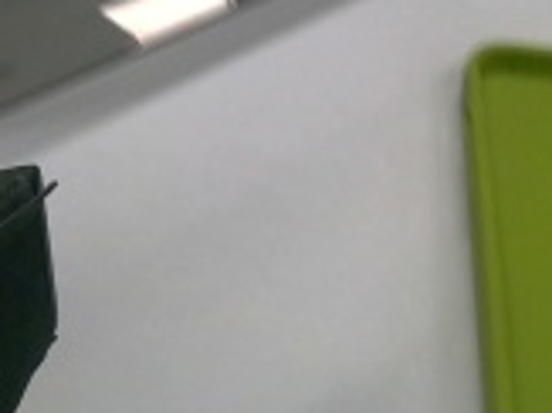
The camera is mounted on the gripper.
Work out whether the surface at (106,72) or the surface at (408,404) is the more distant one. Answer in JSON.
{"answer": "surface at (106,72)"}

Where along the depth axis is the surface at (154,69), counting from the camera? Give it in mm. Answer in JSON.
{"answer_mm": 235}

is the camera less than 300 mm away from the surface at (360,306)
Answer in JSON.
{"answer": true}

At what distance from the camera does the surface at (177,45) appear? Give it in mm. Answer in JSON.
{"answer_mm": 245}

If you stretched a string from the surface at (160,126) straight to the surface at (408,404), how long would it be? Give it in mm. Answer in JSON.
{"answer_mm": 107}

